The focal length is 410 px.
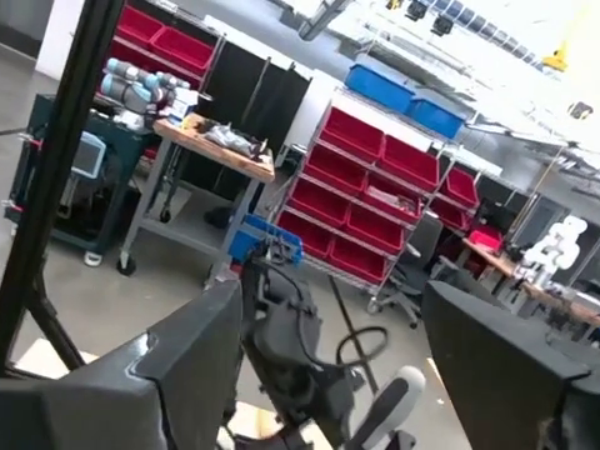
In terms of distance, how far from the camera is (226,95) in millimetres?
3776

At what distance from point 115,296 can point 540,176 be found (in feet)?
16.976

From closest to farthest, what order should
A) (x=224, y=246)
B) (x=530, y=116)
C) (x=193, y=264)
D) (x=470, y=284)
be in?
(x=224, y=246) → (x=193, y=264) → (x=470, y=284) → (x=530, y=116)

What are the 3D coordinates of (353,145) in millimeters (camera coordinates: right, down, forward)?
(458, -688, 3506)

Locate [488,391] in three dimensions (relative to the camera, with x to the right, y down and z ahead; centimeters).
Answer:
(3.5, 3.1, 7.5)

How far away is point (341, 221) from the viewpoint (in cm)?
354.3

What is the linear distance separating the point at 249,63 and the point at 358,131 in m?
1.224

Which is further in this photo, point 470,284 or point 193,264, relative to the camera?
point 470,284

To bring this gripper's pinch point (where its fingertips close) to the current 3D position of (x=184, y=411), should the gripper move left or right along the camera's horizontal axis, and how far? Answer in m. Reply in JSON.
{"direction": "left", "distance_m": 0.028}

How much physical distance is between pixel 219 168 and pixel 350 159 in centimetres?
115.3

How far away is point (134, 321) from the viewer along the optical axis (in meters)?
2.198

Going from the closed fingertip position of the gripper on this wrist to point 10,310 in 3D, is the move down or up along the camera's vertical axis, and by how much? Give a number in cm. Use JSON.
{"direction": "down", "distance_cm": 11.4}

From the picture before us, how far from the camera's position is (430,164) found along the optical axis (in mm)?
3576

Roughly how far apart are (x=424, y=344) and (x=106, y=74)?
3203mm

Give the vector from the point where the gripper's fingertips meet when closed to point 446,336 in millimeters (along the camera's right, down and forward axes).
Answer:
(24, 6, -19)

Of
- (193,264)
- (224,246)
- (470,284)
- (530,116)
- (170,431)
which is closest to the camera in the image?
(170,431)

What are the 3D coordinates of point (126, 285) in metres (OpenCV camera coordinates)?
(-1.074, 0.376, 2.470)

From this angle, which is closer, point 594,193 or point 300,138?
point 300,138

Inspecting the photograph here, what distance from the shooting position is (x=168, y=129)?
2.398 m

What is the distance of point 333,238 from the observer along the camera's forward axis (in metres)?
3.656

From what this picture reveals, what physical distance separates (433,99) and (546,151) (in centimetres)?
272.4

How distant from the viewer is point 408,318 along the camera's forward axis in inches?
156.12

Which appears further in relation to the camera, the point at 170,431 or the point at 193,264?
the point at 193,264

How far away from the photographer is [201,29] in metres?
4.033

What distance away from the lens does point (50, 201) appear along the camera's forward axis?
575 millimetres

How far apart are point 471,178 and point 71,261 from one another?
13.232 ft

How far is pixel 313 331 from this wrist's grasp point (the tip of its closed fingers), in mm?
363
